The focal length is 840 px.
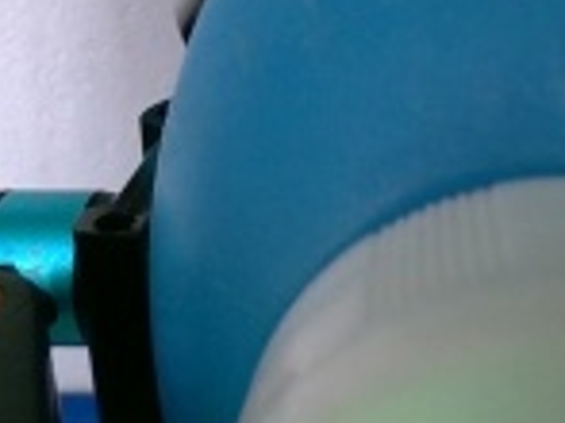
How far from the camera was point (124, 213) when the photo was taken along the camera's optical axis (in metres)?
0.11

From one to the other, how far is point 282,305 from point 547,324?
3.2 cm

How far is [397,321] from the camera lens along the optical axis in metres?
0.07

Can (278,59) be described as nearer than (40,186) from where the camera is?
Yes

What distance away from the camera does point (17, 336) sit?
88mm

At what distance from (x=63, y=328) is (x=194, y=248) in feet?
0.08

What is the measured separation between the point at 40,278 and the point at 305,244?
4.1 centimetres

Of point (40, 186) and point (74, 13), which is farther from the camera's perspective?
point (40, 186)

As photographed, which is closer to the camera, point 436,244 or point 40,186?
point 436,244

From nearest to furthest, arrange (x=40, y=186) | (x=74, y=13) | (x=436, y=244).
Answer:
(x=436, y=244) < (x=74, y=13) < (x=40, y=186)

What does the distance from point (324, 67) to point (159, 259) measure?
3.1 cm

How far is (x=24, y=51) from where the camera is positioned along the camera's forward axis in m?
0.28

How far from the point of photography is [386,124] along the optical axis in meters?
0.08

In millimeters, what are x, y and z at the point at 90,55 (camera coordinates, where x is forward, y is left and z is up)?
(283, 63, 52)

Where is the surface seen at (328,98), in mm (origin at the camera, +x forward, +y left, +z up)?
(82, -5, 11)

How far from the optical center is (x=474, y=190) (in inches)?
3.00

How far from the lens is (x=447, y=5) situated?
78 mm

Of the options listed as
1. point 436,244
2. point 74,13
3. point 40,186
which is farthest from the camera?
point 40,186

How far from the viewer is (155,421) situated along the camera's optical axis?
0.358 feet

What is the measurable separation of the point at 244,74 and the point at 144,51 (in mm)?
201

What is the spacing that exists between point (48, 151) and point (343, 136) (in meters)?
0.23

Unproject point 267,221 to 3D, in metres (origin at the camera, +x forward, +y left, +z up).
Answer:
(0.086, 0.001, -0.001)

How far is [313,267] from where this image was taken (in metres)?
0.08
